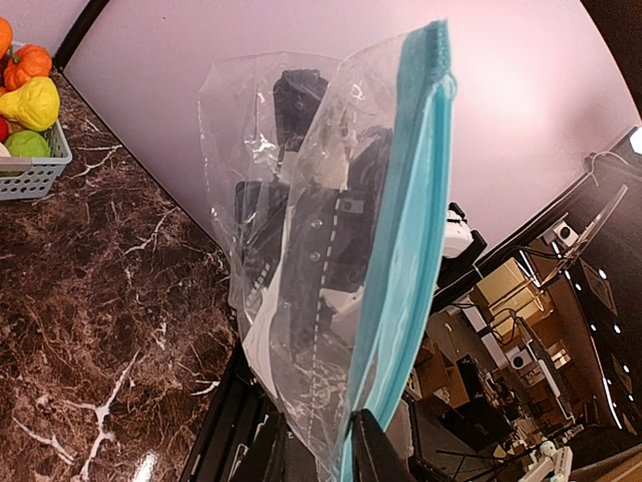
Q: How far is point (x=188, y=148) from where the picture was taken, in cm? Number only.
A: 65.6
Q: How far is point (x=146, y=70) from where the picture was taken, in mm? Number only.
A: 601
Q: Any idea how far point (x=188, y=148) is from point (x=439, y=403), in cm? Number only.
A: 322.2
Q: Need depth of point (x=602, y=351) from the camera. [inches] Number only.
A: 119.1
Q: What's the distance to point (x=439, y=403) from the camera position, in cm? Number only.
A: 292.4
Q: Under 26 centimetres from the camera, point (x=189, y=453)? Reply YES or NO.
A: NO.
